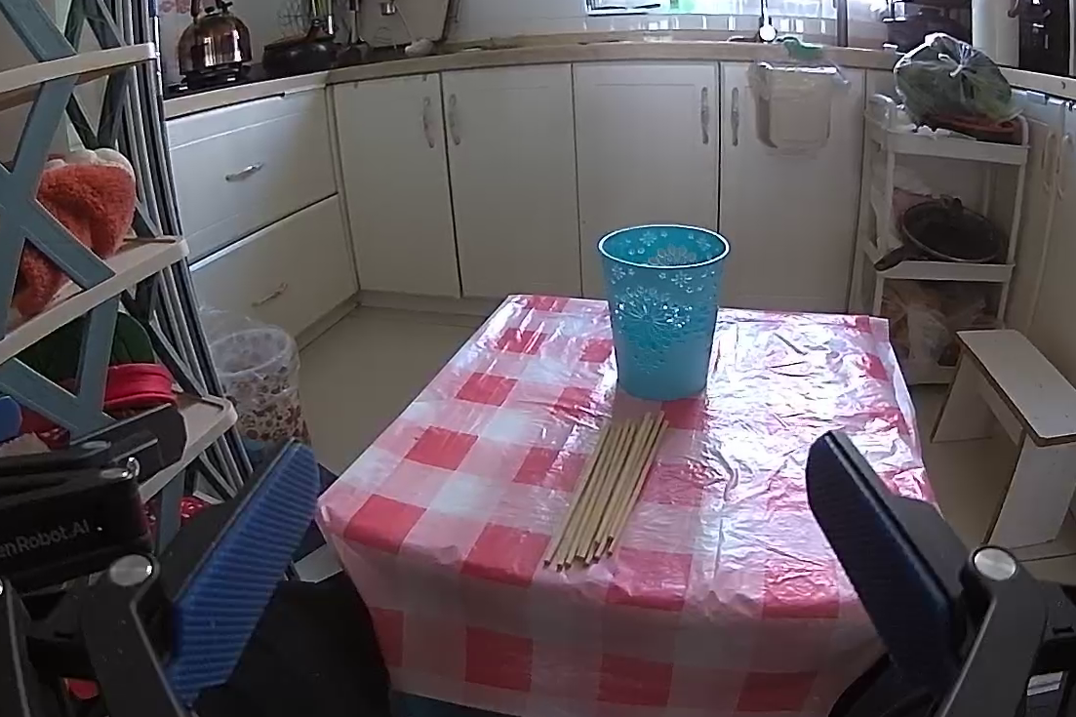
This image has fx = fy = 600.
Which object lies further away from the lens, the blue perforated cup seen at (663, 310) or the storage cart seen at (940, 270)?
storage cart
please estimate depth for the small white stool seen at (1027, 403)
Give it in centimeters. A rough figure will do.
76
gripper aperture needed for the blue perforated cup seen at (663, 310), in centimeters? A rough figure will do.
11
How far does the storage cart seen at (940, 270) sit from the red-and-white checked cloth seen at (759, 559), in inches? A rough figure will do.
41
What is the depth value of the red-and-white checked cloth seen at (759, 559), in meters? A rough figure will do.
0.39
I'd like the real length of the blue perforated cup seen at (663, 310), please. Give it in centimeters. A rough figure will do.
19
